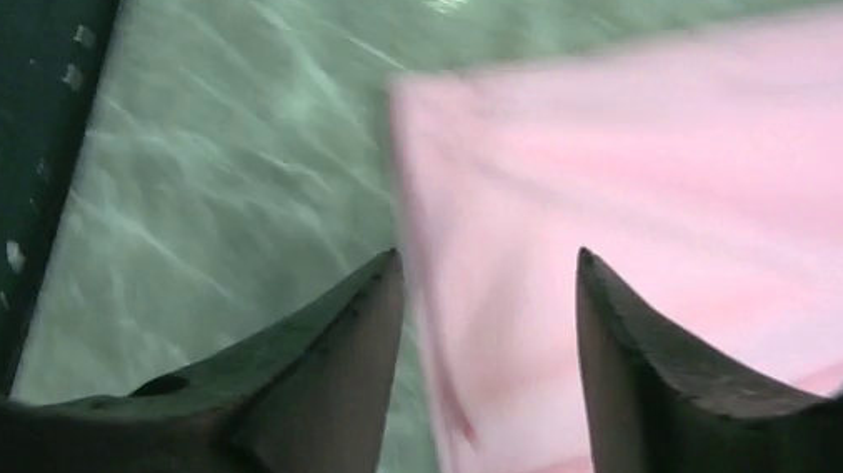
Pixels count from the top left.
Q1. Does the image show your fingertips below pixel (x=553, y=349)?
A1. No.

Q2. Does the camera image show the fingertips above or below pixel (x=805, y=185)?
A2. Below.

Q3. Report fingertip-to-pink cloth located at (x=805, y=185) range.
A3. 16.6 centimeters.

